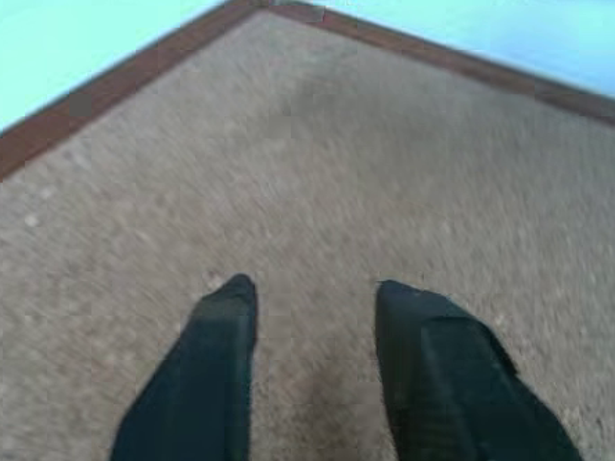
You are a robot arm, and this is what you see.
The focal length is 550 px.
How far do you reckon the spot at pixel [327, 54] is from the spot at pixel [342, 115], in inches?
~1.9 in
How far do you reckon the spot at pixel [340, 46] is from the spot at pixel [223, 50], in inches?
~2.1 in
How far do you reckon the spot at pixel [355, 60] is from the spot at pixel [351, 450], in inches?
~7.0 in
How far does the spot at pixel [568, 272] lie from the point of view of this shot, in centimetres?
~16.5 cm
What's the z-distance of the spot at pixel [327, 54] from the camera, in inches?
~9.7 in
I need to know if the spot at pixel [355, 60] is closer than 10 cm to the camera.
No
